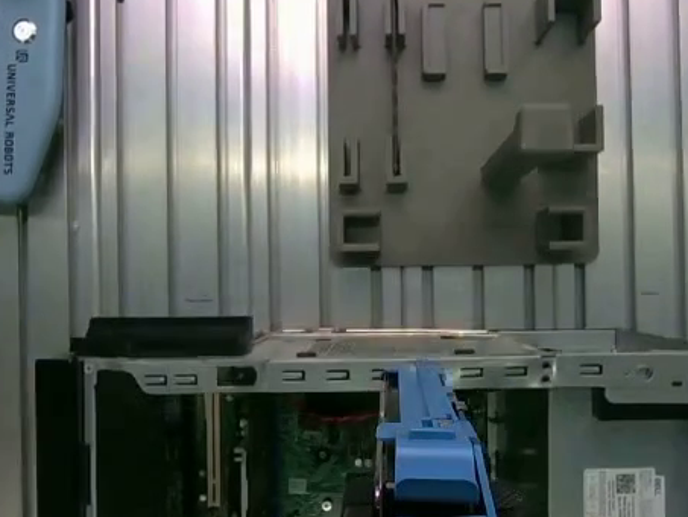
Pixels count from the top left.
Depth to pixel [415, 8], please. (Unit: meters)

0.468 meters

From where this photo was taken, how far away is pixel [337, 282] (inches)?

18.7 inches

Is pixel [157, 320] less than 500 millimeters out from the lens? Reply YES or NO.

YES

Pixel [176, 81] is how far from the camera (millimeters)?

491 millimeters

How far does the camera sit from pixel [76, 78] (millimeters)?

497 millimeters

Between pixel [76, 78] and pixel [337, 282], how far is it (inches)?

10.4 inches

